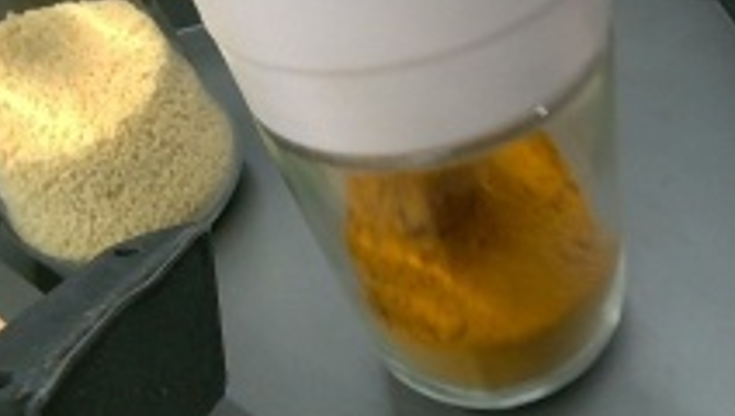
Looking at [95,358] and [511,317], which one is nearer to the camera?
[95,358]

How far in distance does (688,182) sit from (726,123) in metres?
0.027

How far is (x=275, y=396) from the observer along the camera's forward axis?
18.7 cm

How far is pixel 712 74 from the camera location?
22.2 centimetres

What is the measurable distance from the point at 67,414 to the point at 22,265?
0.192 m

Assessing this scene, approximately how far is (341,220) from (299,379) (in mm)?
68

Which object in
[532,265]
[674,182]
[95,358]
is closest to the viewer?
[95,358]

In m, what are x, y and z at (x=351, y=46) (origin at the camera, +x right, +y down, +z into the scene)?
(-0.002, -0.022, 0.104)

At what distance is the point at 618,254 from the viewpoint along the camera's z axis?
15.4cm

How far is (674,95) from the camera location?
220 millimetres

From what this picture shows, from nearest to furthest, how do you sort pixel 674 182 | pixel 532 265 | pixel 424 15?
pixel 424 15
pixel 532 265
pixel 674 182

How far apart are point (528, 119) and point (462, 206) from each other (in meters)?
0.018

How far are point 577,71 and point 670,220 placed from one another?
0.297 feet

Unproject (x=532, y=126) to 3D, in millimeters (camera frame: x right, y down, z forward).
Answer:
(26, -13, 115)

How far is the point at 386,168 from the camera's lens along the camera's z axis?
0.118 metres

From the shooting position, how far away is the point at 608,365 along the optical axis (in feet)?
0.547

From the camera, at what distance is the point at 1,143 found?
0.645 ft

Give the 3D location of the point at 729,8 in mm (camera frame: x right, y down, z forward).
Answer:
(121, -67, 236)

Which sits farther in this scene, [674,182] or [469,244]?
[674,182]

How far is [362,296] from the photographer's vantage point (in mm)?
150

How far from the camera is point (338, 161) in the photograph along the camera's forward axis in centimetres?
12.1

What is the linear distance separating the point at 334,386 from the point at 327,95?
94mm

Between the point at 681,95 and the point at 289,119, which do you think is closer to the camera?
the point at 289,119
